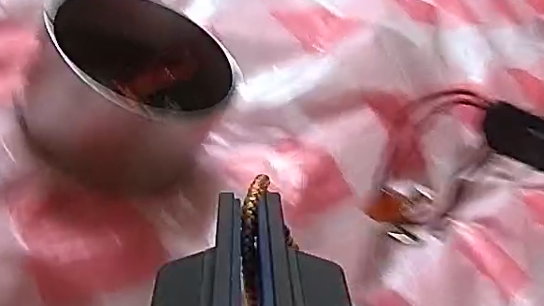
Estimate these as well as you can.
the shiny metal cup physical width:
8.0 cm
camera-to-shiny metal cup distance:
28.9 cm
